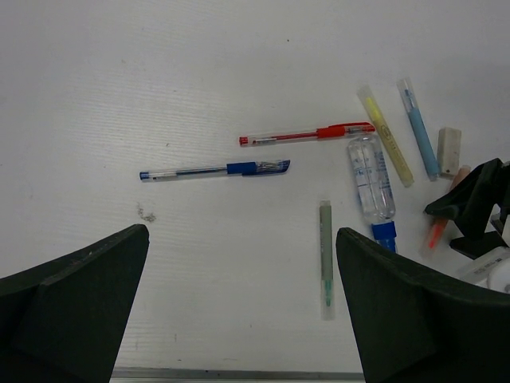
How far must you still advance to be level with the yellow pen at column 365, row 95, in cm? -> Close to 22.8 cm.
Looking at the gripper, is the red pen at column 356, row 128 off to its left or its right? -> The answer is right.
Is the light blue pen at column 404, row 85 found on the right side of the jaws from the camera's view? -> yes
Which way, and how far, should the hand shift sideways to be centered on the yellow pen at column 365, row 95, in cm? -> I'd say 13.2 cm to the right.
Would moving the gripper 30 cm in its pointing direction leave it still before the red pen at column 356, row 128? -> no
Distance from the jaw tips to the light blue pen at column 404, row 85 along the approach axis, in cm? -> 24.5 cm along the approach axis.
